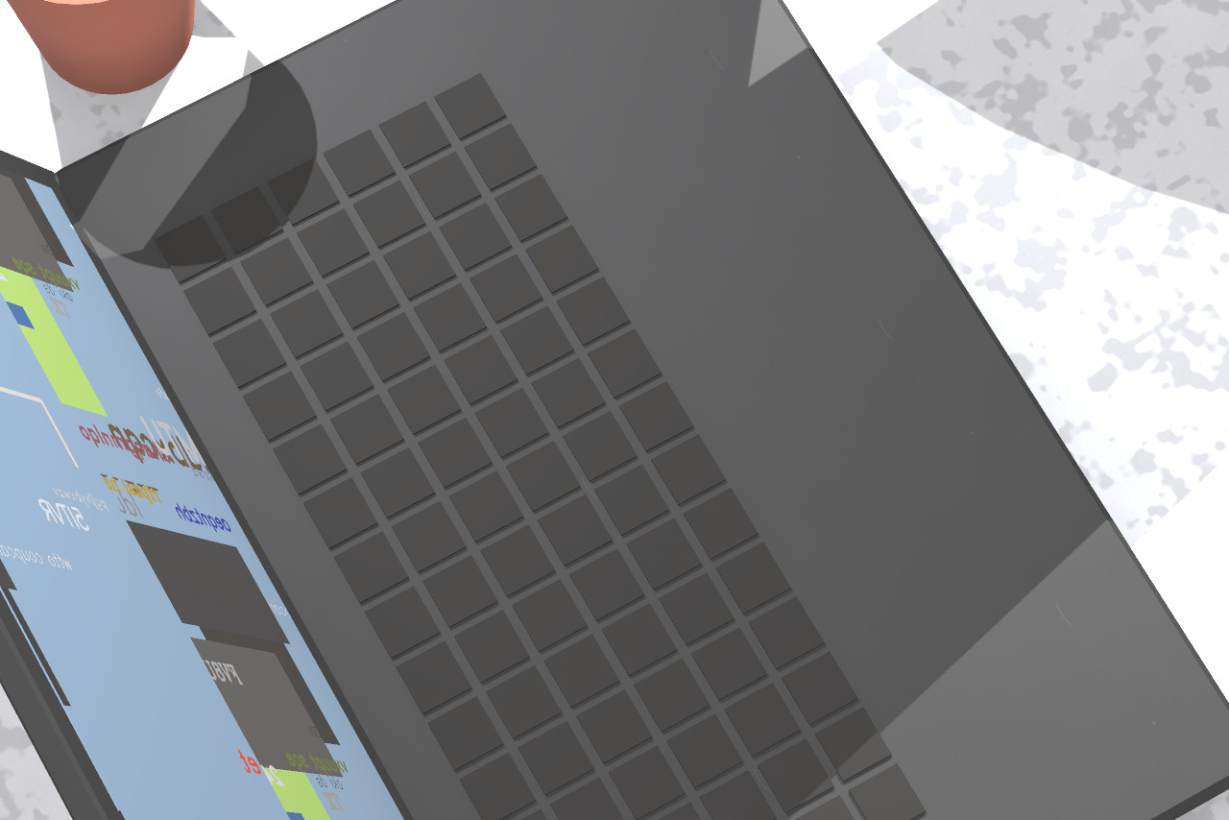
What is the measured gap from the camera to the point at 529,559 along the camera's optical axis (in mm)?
1173

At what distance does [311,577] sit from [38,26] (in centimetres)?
18.0

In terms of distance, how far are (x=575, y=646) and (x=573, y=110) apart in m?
0.169

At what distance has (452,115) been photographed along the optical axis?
1220mm

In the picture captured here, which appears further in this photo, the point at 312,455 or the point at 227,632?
the point at 312,455

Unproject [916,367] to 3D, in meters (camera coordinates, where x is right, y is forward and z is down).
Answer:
(0.089, 1.194, -0.013)

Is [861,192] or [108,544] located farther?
[861,192]

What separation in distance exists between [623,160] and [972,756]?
21.0cm

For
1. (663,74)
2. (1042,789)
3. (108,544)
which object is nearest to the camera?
(108,544)

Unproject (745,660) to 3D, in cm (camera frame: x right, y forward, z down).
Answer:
(3.8, 116.3, 7.2)

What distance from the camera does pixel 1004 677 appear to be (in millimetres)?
1162

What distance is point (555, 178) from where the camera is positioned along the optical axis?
47.81 inches

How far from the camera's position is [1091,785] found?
1.152 m

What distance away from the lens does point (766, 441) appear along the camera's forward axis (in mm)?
1186

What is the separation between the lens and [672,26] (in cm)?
123.1

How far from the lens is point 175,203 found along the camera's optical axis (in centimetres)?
121.1

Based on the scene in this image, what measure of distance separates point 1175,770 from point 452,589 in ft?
0.701
